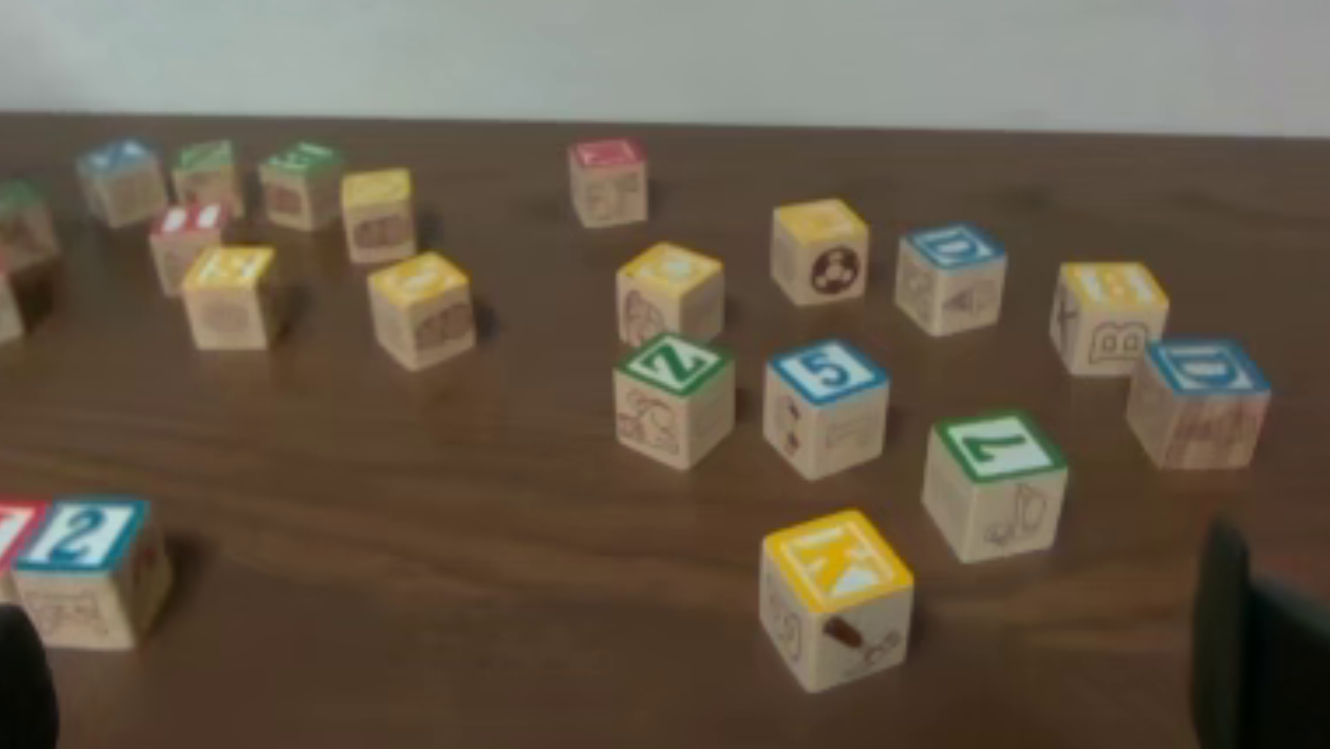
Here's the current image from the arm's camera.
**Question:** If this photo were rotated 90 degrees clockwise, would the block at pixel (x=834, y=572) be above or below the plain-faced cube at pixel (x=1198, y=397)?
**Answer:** Above

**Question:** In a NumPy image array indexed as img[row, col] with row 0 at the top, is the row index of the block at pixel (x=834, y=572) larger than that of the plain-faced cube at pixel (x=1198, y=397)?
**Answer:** Yes

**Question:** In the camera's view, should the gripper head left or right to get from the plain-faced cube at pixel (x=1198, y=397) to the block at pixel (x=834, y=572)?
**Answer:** Left

